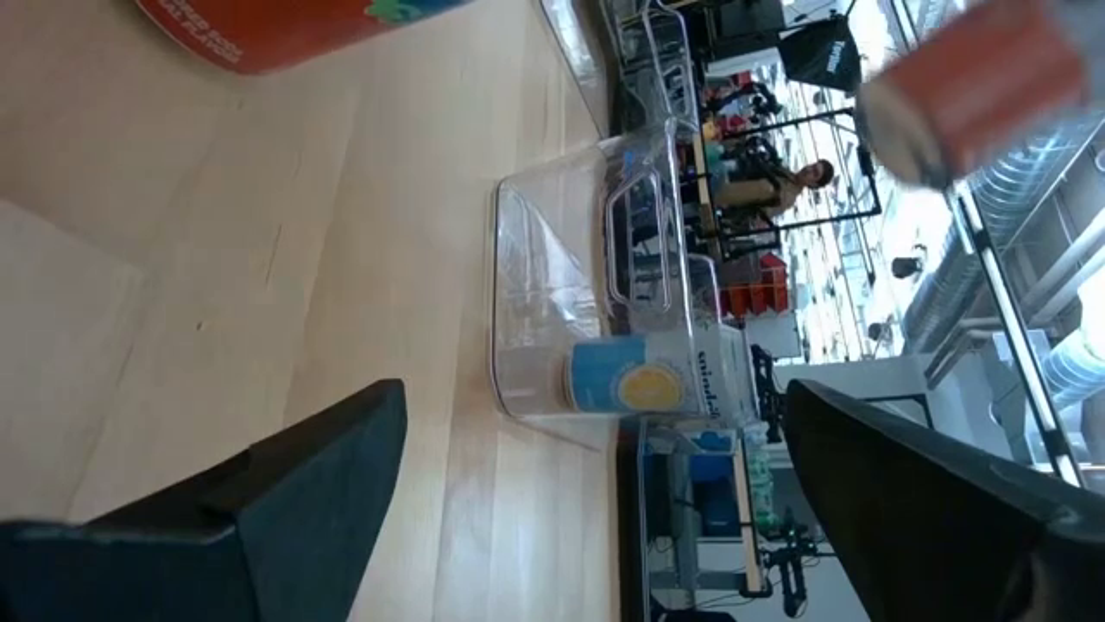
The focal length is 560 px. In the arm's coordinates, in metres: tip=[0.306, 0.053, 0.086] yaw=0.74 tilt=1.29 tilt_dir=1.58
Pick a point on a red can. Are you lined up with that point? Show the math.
Red can: at (254, 35)
Going straight down, the gripper lands at: (236, 450)
Error right in the picture ≈ -0.043 m, ignoring height (the point only appears right of the landing spot because of the viewpoint)
Error up in the picture ≈ 0.094 m
Picture right, in the arm's axes = (cos(yaw), sin(yaw)) = (cos(0.74), sin(0.74)) = (0.738, 0.674)
Picture up, in the arm's axes = (-sin(yaw), cos(yaw)) = (-0.674, 0.738)
Move = error right × picture right + error up × picture up = -0.043 × (0.738, 0.674) + 0.094 × (-0.674, 0.738) = (-0.095, 0.040) m
Goal = tip + move = (0.306, 0.053) + (-0.095, 0.040) = (0.211, 0.093) m
Distance to move = √((-0.095)² + 0.040²) = 0.103 m
Lined up (within 0.02 m)? 0.103 ≥ 0.02, so no
